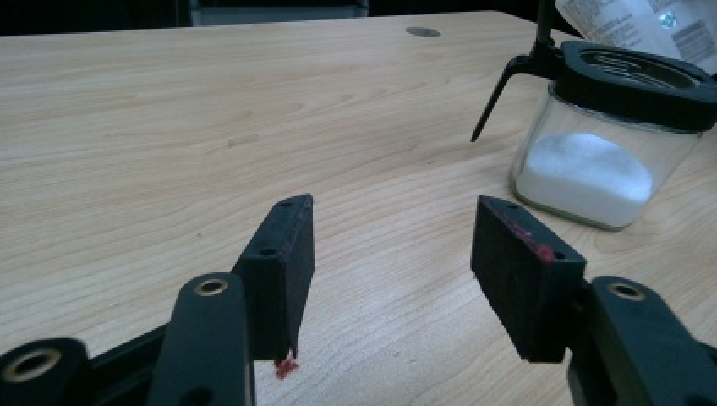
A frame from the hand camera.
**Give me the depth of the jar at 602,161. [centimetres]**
It's 19.4 centimetres away.

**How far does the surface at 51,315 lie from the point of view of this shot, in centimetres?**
About 14.4 centimetres.

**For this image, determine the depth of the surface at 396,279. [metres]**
Around 0.173 metres.

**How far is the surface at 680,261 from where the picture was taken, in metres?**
0.200 metres, roughly.

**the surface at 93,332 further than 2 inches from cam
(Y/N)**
Y

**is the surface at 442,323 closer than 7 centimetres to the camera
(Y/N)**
N

